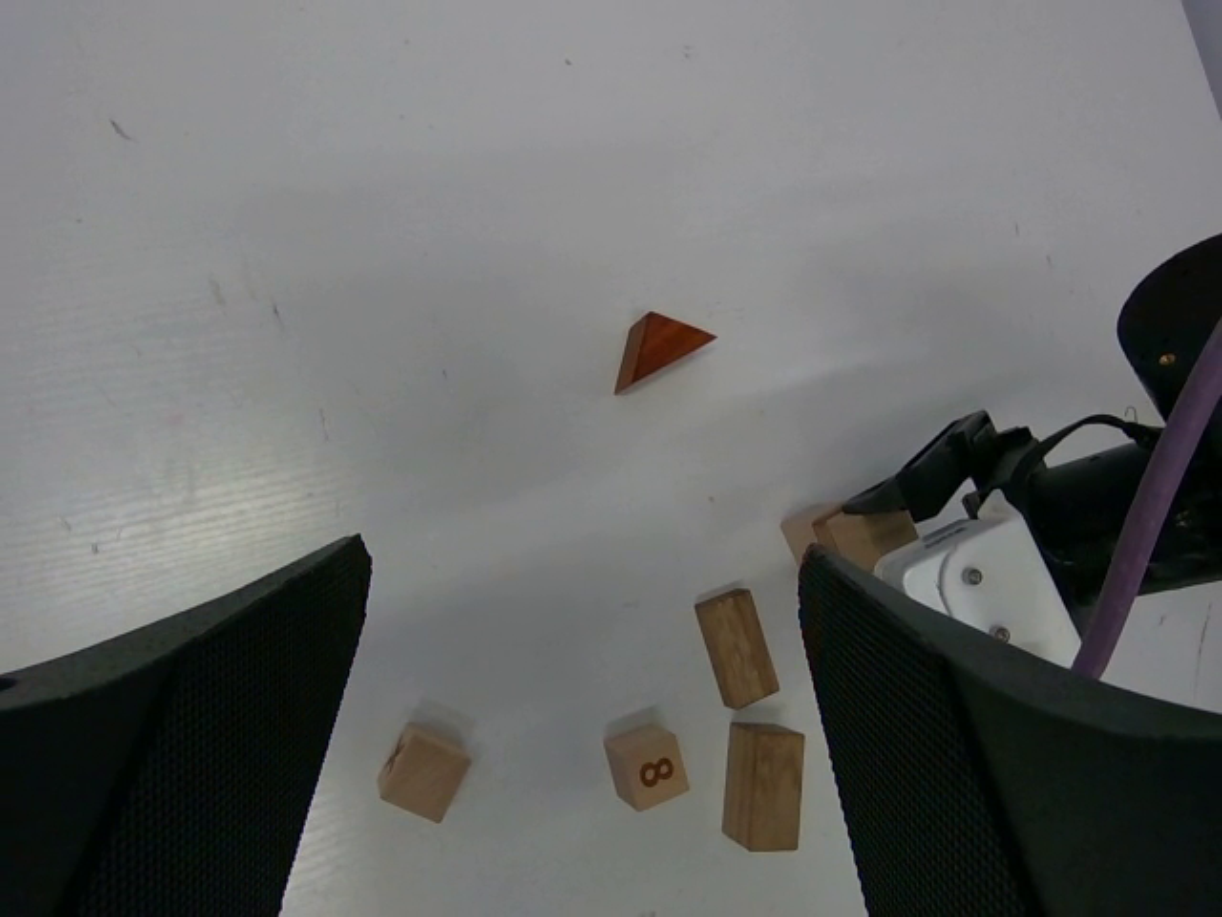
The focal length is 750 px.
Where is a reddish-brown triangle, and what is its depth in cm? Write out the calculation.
Location: (659, 339)
Edges: (640, 320), (666, 366)
Size in pixels = √((666 − 640)² + (366 − 320)²) = 53 px
True size ≈ 2.9 cm
Distance from the camera = focal length × true size ÷ size in pixels = 750 × 2.9 ÷ 53 = 41.0 cm
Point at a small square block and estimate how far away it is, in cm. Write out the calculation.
Location: (642, 755)
Edges: (635, 731), (659, 803)
Size in pixels = √((659 − 635)² + (803 − 731)²) = 76 px
True size ≈ 3.6 cm
Distance from the camera = focal length × true size ÷ size in pixels = 750 × 3.6 ÷ 76 = 35.5 cm
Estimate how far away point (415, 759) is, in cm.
33.1
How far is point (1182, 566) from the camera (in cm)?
26.1
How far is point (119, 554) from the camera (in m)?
0.327
